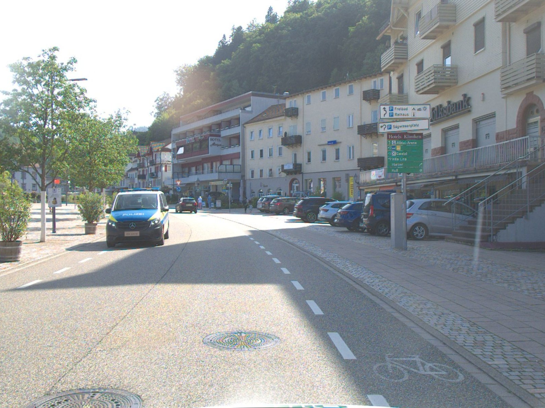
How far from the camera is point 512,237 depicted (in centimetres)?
1755

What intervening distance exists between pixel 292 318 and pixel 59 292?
4469 mm

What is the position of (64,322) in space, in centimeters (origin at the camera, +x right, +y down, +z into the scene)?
(-262, 143, 694)

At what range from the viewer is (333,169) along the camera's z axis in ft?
227

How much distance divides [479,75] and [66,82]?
2010cm

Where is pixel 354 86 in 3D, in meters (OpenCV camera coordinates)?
(9.89, -13.57, 66.23)

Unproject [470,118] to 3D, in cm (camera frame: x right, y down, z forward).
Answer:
(1072, -440, 2965)

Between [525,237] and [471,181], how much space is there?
22.8ft

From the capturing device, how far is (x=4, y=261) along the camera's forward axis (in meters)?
14.4

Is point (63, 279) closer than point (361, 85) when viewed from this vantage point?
Yes

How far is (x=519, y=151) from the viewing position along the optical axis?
2078 centimetres

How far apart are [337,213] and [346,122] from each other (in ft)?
137

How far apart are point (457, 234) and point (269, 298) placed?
41.6 feet

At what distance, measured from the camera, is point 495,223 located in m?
18.0

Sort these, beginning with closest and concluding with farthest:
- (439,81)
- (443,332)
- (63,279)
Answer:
(443,332) < (63,279) < (439,81)

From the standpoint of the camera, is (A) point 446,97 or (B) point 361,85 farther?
(B) point 361,85

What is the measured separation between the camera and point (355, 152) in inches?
2601

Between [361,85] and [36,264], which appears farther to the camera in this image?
[361,85]

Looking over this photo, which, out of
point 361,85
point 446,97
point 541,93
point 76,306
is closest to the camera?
point 76,306

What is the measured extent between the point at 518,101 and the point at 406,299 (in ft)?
64.4

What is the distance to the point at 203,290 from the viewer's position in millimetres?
9517

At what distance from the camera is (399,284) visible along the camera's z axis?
10.4 m

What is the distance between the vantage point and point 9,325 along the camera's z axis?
6938 mm
